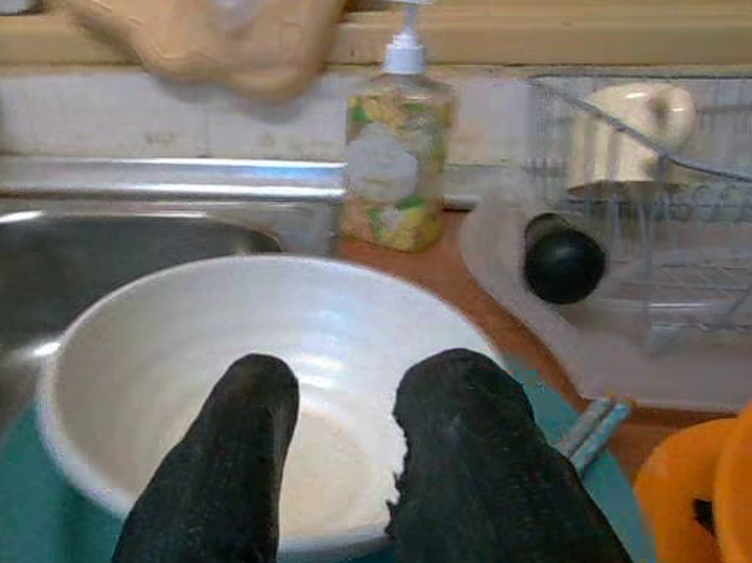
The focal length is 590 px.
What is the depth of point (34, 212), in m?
0.558
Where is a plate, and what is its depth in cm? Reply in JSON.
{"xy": [43, 543], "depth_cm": 20.4}
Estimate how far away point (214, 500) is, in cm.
6.5
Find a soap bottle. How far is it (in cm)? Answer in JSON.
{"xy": [400, 115], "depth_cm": 43.0}
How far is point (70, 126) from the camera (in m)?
0.606
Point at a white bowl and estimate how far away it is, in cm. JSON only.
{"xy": [134, 367], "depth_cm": 25.3}
